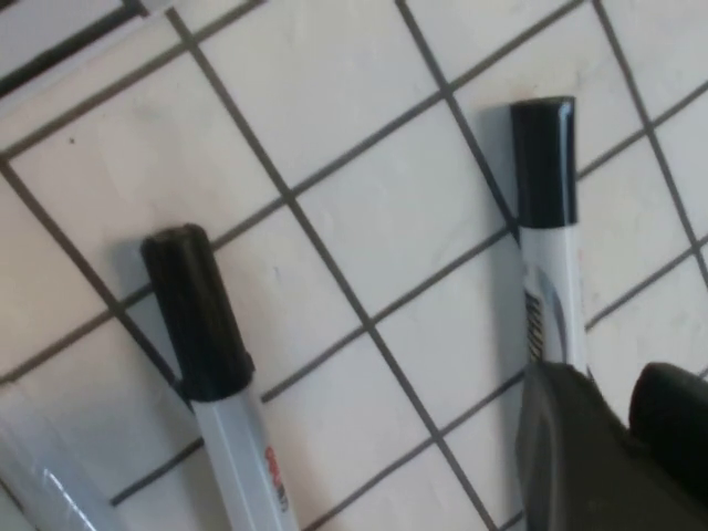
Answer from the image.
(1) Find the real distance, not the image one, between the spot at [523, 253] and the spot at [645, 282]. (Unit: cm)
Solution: Roughly 4.2 cm.
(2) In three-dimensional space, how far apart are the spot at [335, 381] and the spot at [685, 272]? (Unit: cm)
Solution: Roughly 10.3 cm.
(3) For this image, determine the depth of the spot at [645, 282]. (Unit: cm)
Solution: Roughly 18.6 cm.
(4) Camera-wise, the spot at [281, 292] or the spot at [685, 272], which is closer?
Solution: The spot at [281, 292].
